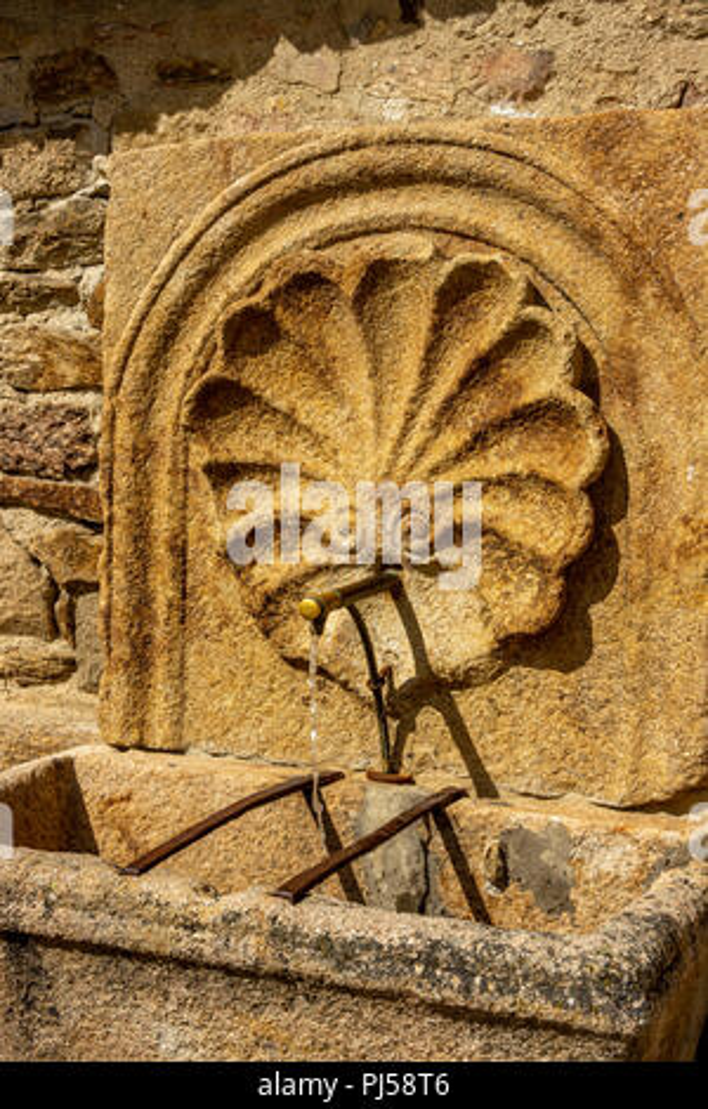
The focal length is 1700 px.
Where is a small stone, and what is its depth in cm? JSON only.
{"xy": [88, 642], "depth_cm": 270.6}
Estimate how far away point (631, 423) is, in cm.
219.6
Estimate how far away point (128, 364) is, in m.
2.489
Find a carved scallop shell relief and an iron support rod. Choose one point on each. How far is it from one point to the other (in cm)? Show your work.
Carved scallop shell relief: at (409, 423), depth ≈ 231.4 cm
Iron support rod: at (227, 817), depth ≈ 217.6 cm
Gap across the image ≈ 56.7 cm
Depth gap = 231.4 - 217.6 = 13.8 cm
Straight-line distance = √(gap across the image² + depth gap²) = √(56.7² + 13.8²) = 58.4 cm
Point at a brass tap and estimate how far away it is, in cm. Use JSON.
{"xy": [348, 595], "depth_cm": 220.7}
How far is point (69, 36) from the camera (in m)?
2.665
